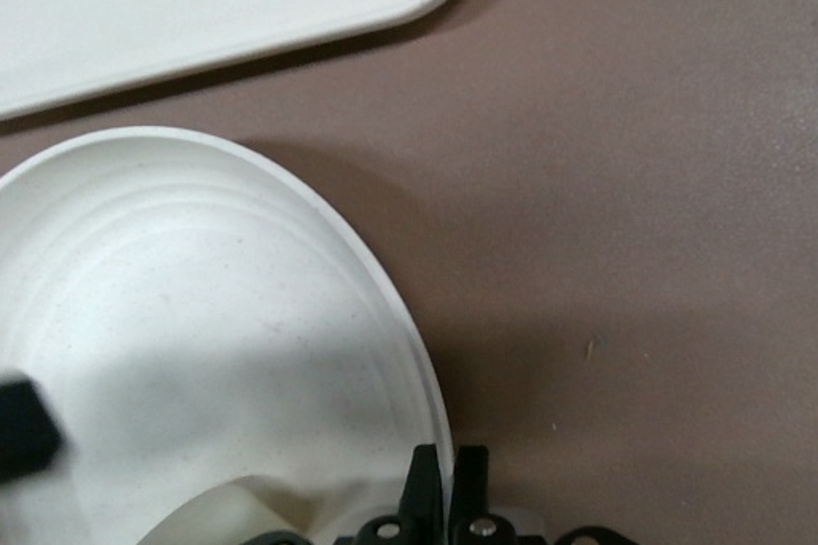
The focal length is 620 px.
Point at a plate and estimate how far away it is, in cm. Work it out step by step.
Position in the image: (212, 337)
Endpoints: (83, 137), (202, 491)
Size in pixels = √((202 - 83)² + (491 - 137)²) = 373 px
Physical size ≈ 10.9 cm
Distance = focal length × physical size / size in pixels = 620 × 10.9 / 373 = 18.1 cm
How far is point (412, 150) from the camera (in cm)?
17.3
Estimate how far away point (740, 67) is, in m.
0.150
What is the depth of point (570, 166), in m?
0.161
